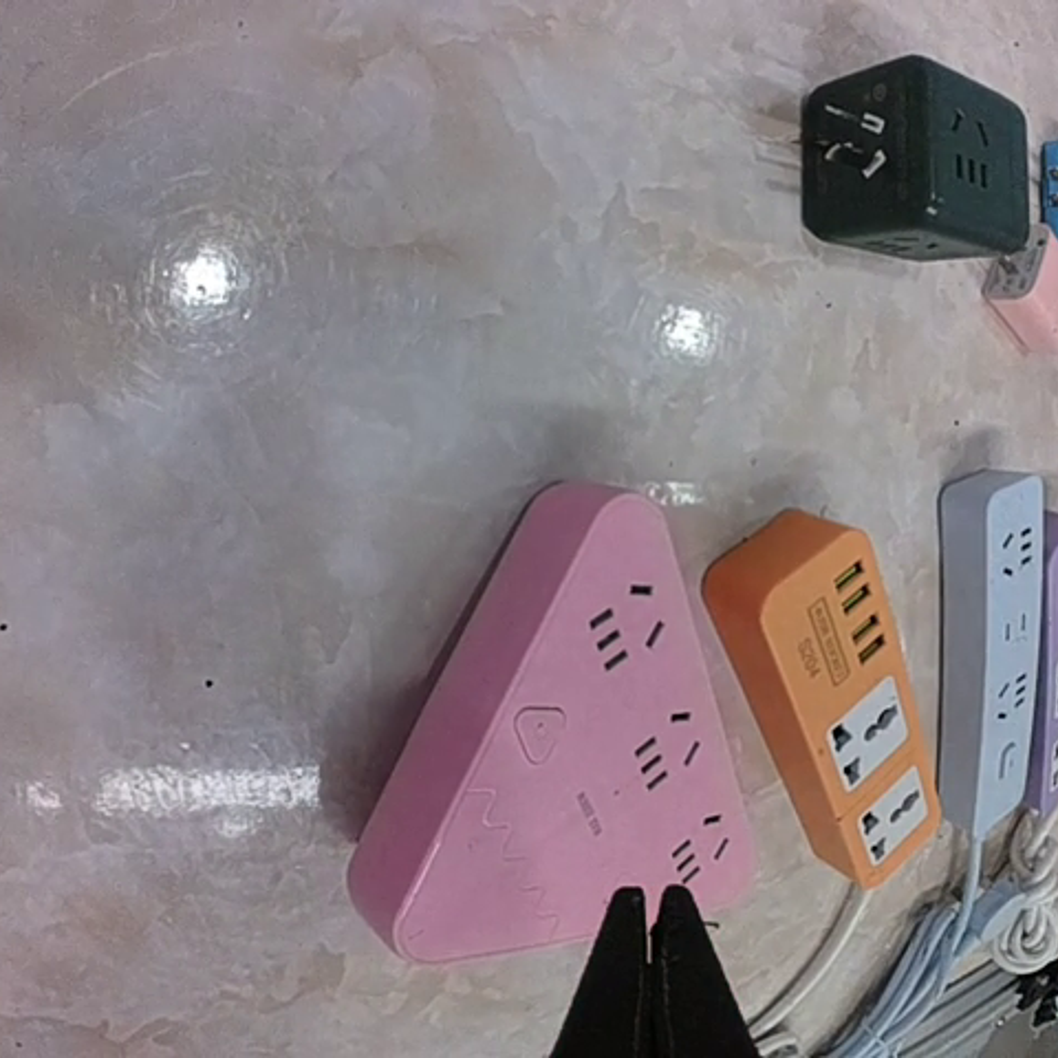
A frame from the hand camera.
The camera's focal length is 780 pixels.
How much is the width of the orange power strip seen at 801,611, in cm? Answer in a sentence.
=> A grasp on the orange power strip seen at 801,611 requires a jaw opening of about 5.6 cm.
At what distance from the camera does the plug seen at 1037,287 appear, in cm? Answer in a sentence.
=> The plug seen at 1037,287 has a depth from the camera of 28.0 cm.
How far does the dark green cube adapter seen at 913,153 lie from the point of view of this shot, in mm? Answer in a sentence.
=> The camera sees the dark green cube adapter seen at 913,153 at a depth of 199 mm.
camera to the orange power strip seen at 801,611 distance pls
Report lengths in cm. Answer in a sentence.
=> The orange power strip seen at 801,611 lies at roughly 23.3 cm from the camera.
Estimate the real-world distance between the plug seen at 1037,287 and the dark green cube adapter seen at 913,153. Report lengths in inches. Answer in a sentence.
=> The real-world distance between the plug seen at 1037,287 and the dark green cube adapter seen at 913,153 is approximately 4.6 in.
